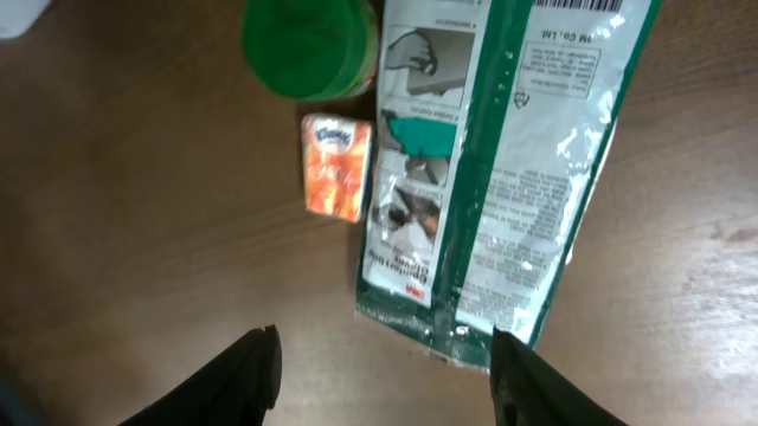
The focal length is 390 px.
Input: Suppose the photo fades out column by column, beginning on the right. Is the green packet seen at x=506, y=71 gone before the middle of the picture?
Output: yes
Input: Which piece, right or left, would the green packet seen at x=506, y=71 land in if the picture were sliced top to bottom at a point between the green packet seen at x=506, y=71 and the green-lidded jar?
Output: right
